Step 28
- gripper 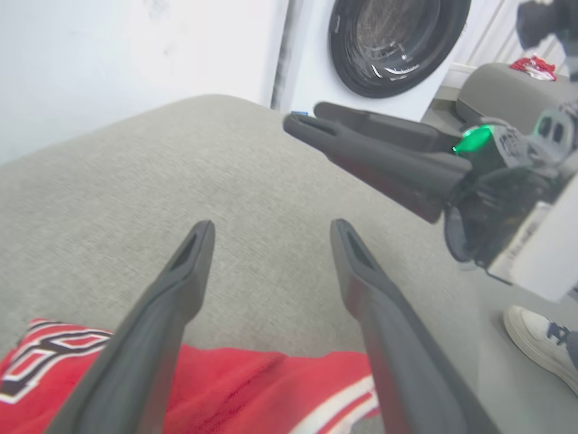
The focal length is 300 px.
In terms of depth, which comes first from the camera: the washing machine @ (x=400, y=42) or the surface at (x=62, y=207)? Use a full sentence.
Comparing how far the washing machine @ (x=400, y=42) and the surface at (x=62, y=207) are from the camera, the nearer is the surface at (x=62, y=207).
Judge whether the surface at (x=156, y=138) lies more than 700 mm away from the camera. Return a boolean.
false
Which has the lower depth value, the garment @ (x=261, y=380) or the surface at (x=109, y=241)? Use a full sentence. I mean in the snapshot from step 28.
When the garment @ (x=261, y=380) and the surface at (x=109, y=241) are compared by distance to the camera, the closer is the garment @ (x=261, y=380).
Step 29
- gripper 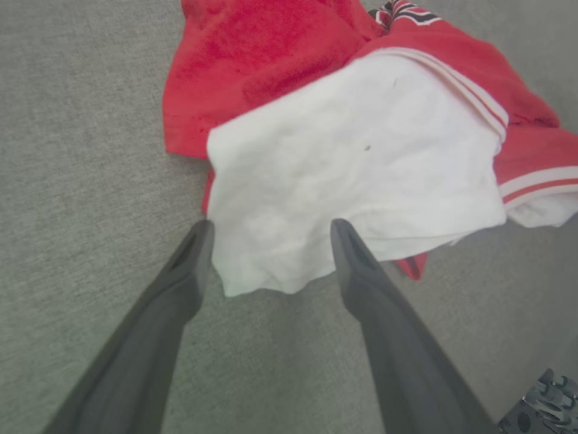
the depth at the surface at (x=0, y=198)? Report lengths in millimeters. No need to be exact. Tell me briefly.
The surface at (x=0, y=198) is at a depth of 117 mm.
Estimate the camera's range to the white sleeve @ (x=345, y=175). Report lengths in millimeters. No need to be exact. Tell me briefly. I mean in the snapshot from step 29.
The white sleeve @ (x=345, y=175) sits 120 mm from the camera.
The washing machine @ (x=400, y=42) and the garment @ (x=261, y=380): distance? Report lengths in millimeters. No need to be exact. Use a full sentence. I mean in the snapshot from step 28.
The estimated distance from the garment @ (x=261, y=380) to the washing machine @ (x=400, y=42) is 1120 mm.
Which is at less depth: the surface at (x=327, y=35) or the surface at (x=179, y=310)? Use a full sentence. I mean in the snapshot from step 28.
In the depth comparison of the surface at (x=327, y=35) and the surface at (x=179, y=310), the closer one is the surface at (x=179, y=310).
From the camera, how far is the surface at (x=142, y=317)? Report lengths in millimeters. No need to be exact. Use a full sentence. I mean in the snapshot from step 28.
The camera sees the surface at (x=142, y=317) at a depth of 67 mm.
